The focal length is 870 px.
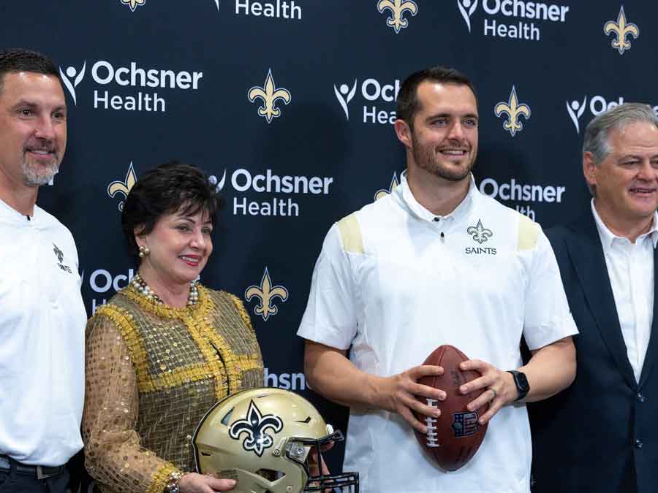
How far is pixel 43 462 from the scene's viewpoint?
85.7 inches

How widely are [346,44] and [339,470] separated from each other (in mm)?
1585

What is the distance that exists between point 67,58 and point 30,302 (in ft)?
3.55

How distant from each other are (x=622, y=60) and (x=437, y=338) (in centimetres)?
167

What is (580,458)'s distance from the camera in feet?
9.72

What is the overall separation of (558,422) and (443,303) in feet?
2.26

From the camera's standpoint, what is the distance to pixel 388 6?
10.8 feet

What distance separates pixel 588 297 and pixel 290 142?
46.0 inches

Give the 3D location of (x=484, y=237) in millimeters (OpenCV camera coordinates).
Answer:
(493, -30, 2791)

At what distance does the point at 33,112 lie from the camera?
227 cm

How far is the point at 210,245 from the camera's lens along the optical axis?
255 centimetres

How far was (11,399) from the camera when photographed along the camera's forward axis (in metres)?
2.14

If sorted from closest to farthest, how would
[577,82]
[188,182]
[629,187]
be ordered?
[188,182], [629,187], [577,82]

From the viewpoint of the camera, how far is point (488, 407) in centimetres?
255

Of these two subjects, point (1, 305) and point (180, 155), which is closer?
point (1, 305)

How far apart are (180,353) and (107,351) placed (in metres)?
0.20

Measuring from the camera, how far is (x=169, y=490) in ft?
7.22

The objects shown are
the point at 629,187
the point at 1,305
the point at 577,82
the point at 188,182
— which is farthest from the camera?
the point at 577,82

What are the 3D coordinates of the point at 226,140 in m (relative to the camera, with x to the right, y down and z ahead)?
(-0.37, -0.38, 3.10)

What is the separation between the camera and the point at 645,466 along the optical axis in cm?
288

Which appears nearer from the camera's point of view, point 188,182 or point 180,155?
point 188,182

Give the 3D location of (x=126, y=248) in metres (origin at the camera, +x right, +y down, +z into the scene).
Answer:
(-0.70, 0.01, 2.99)
